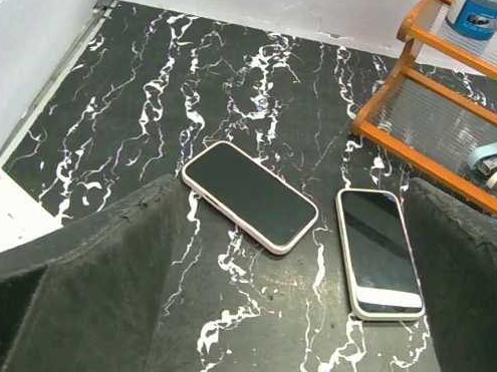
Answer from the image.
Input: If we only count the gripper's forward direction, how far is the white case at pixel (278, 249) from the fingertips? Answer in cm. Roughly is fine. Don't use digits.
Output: Eleven centimetres.
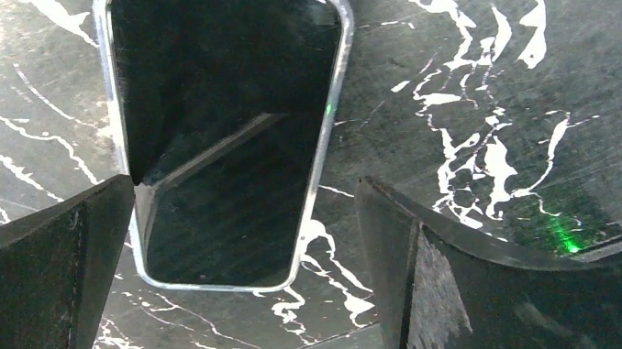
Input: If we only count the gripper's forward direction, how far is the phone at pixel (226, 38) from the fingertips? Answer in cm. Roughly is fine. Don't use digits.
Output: Two centimetres.
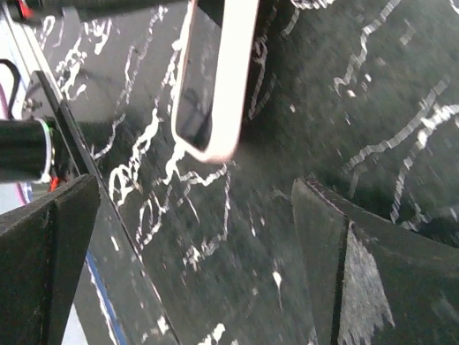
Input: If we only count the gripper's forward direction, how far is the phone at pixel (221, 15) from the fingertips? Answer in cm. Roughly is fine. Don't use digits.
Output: Five centimetres.
